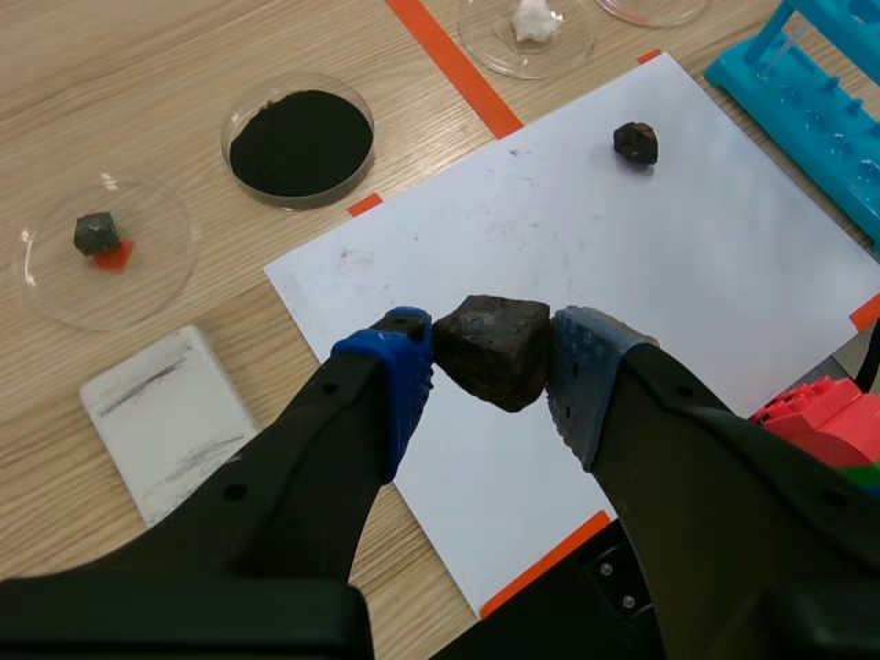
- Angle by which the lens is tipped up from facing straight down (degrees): 20
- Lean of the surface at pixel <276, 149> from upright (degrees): 88
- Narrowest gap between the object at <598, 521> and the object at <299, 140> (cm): 21.6
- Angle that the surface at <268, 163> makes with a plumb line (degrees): 88
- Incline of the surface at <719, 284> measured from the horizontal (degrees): 0
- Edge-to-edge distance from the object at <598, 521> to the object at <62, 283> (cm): 22.1
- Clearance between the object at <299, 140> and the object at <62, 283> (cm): 3.2
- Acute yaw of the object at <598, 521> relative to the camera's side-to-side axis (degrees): 34
